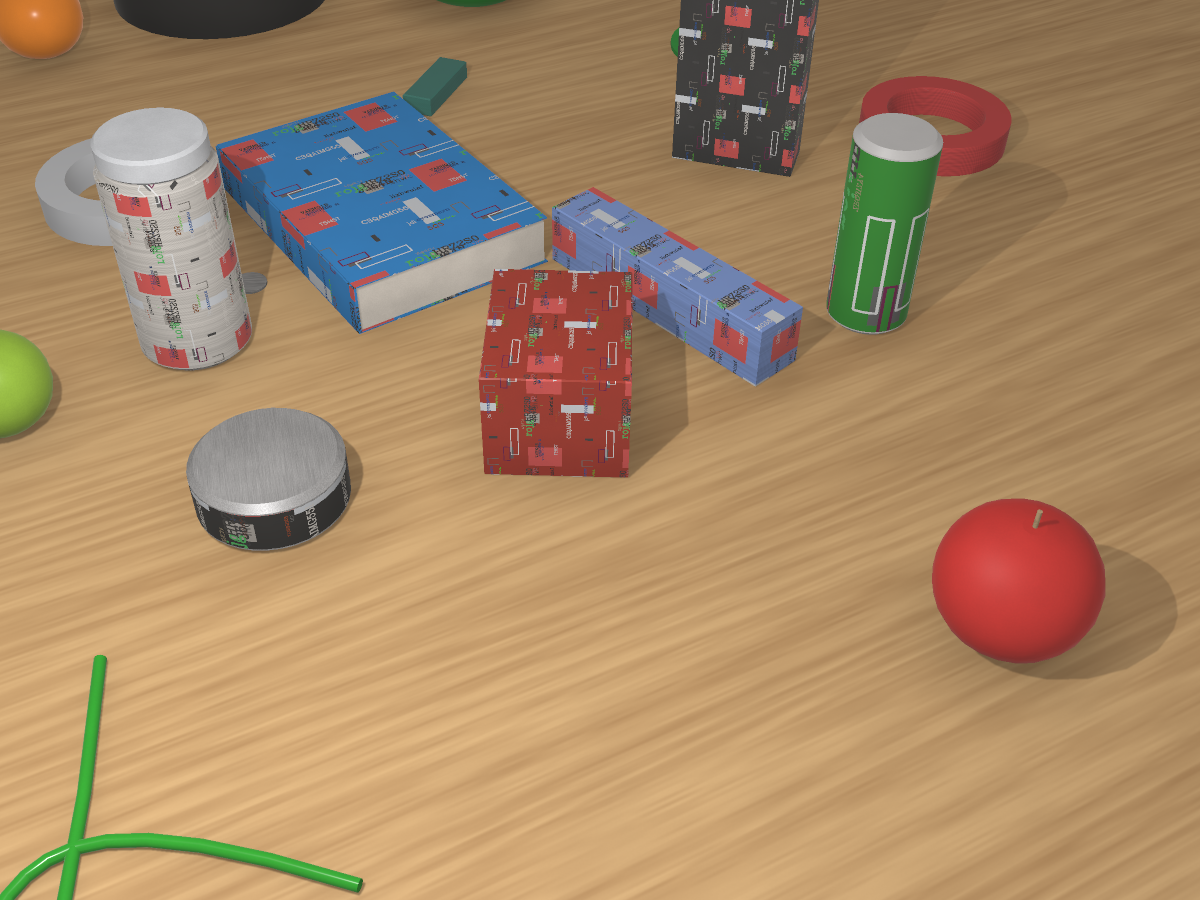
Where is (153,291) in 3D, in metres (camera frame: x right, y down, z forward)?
(-0.261, -0.093, 0.785)

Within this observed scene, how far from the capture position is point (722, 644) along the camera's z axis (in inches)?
26.69

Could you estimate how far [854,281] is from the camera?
0.843 metres

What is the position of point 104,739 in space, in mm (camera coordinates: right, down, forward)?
(-233, 136, 631)

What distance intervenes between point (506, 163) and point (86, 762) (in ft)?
1.863

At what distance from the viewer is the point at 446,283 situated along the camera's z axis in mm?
884

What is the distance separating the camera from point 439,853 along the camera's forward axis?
0.589 meters

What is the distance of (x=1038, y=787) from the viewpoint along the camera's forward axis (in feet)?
2.029

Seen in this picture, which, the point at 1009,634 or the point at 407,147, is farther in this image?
the point at 407,147

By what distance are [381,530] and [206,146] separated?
23.9cm

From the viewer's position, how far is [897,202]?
797 millimetres

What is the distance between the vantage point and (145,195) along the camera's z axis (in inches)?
29.21

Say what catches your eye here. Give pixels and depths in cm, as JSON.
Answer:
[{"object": "block", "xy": [436, 85], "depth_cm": 107.8}]

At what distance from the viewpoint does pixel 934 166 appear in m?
0.791

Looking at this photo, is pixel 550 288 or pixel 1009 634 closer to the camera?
pixel 1009 634

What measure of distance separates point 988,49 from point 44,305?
31.68 inches

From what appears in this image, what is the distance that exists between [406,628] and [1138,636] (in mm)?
374

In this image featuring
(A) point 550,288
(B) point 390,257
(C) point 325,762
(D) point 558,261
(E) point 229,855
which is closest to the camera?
(E) point 229,855
